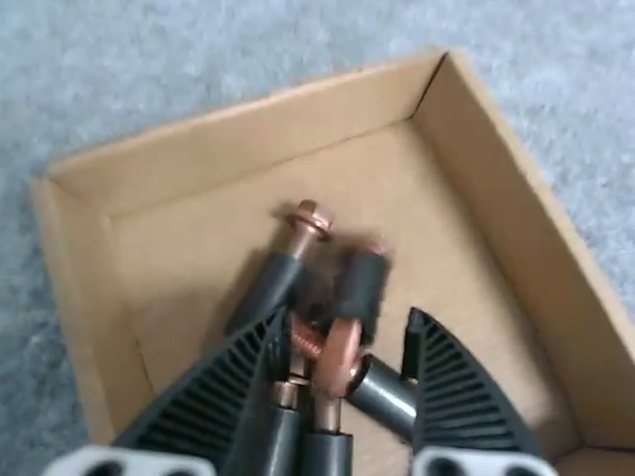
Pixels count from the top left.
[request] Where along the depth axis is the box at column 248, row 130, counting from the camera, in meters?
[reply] 0.166
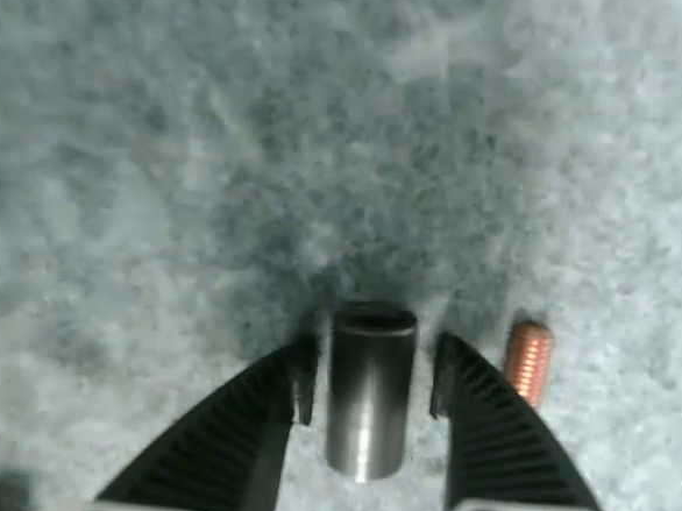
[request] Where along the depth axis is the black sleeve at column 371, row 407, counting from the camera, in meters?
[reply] 0.128
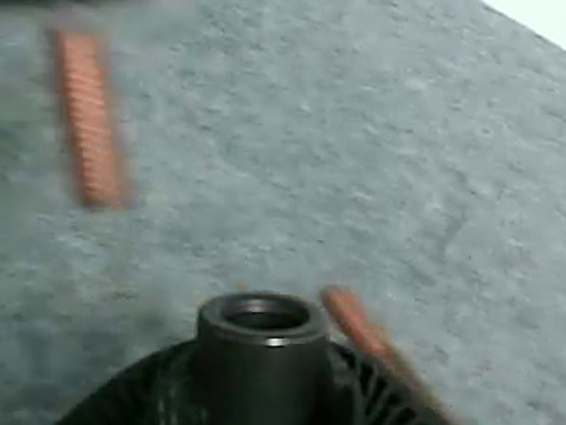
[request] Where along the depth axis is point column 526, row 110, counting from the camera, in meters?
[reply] 0.386
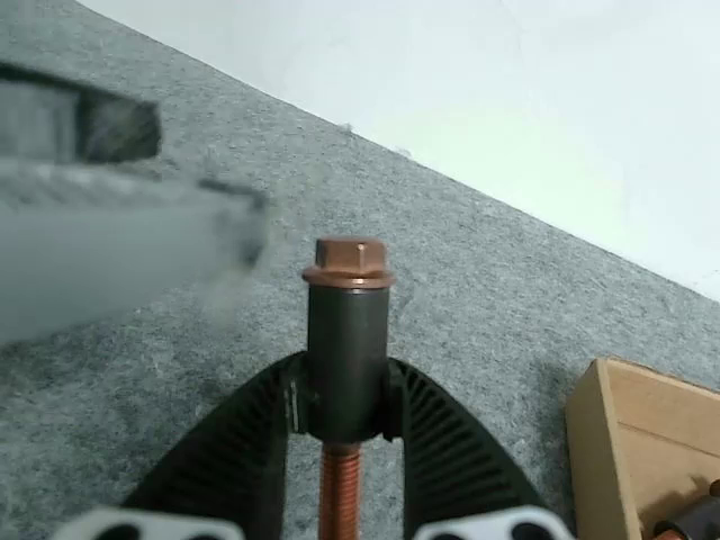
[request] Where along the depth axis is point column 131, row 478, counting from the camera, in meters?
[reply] 0.195
